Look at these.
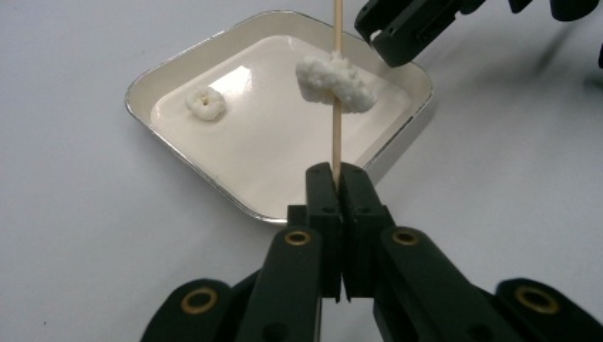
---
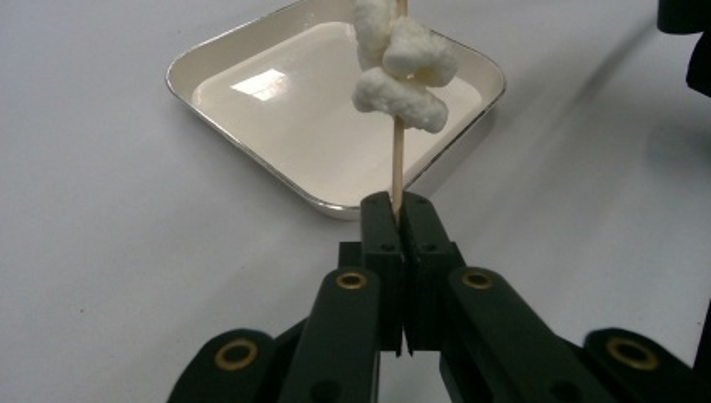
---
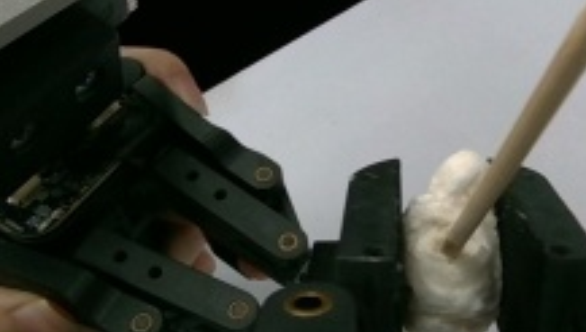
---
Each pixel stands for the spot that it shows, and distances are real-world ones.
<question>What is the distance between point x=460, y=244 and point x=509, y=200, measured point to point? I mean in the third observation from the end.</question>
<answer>around 43 millimetres</answer>
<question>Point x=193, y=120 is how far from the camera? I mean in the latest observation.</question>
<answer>around 171 millimetres</answer>
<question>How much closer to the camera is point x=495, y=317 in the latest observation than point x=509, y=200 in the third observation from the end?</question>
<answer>80 millimetres</answer>
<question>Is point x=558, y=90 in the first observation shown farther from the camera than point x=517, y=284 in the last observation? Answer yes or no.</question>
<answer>yes</answer>
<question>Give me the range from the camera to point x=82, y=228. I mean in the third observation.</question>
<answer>around 161 millimetres</answer>
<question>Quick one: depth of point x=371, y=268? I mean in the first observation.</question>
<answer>around 72 millimetres</answer>
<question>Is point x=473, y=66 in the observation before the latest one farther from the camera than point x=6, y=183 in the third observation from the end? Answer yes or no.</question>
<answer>yes</answer>
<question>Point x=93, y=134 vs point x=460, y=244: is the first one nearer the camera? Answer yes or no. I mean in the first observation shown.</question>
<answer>no</answer>
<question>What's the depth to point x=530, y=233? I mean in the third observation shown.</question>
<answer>around 73 millimetres</answer>
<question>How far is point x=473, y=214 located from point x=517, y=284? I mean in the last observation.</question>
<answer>around 12 millimetres</answer>
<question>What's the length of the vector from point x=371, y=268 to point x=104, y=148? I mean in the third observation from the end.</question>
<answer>around 178 millimetres</answer>
